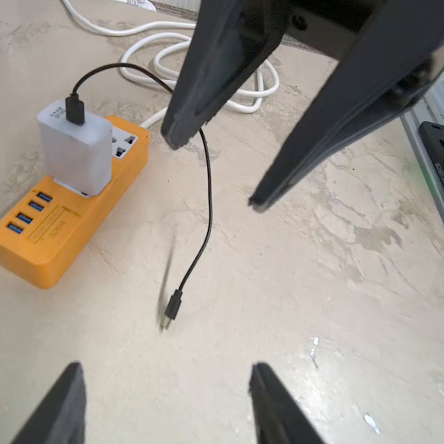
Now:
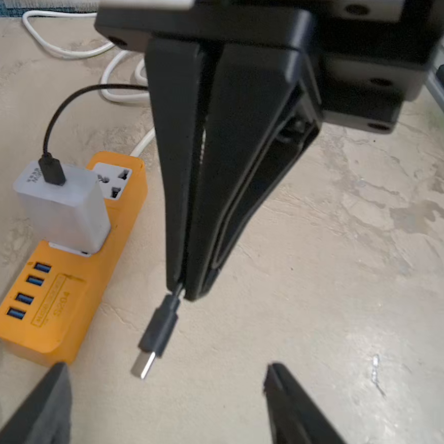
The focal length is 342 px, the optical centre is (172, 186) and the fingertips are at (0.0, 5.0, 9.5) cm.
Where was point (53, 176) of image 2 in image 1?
[75, 115]
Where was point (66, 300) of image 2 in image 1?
[61, 227]
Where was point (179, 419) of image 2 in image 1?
[140, 349]
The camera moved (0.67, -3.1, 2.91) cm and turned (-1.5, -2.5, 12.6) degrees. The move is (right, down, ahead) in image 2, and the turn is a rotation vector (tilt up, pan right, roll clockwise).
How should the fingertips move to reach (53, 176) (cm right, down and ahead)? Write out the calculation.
Same point in image 1: (75, 115)
Lens distortion: small, but non-square pixels can throw off triangulation
Depth ~ 20.7 cm
Right of the camera = (x - centre x) * depth / focal length = (53 - 172) * 20.7 / 342 = -7.2 cm
Down from the camera = (y - centre y) * depth / focal length = (176 - 186) * 20.7 / 342 = -0.6 cm
Offset = (right, down, depth) - fingertips = (-7.2, -0.6, 20.7) - (0.0, 5.0, 9.5) = (-7.2, -5.6, 11.2) cm
Would closing now pinch that exact spot? no
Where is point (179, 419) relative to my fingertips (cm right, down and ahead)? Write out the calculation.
Same point in image 1: (140, 349)
Lens distortion: small
With the camera's turn undone = (140, 349) rotated by (1.5, 2.5, -12.6) degrees = (190, 339)
Shift in y = 339 - 419 = -80 px
Pixels from centre = 339 - 186 = 153 px
Depth = (focal length * move down - pixels from centre * move ahead) / shift = (342 * (-3.1) - 153 * 2.91) / (-80) = (-1060.2 - 445.23) / (-80) = -1505.43 / (-80) = 18.8 cm
Right of the camera ~ 0.4 cm
Down from the camera ~ 12.0 cm
Offset = (right, down, depth) - fingertips = (0.4, 12.0, 18.8) - (0.0, 5.0, 9.5) = (0.4, 7.0, 9.3) cm
Would closing now pinch that exact spot? no
